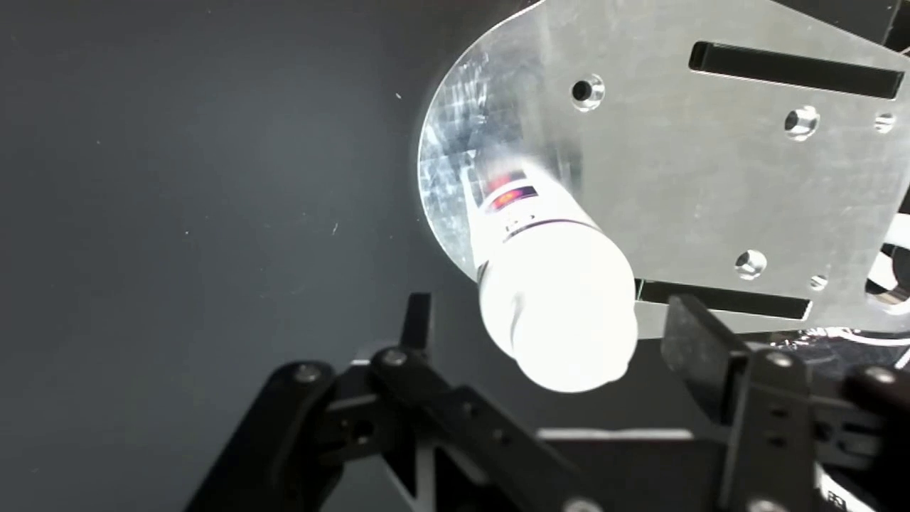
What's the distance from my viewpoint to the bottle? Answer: 16.5 cm.
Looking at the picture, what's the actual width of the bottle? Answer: 5.3 cm.
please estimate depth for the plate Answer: 24.6 cm.
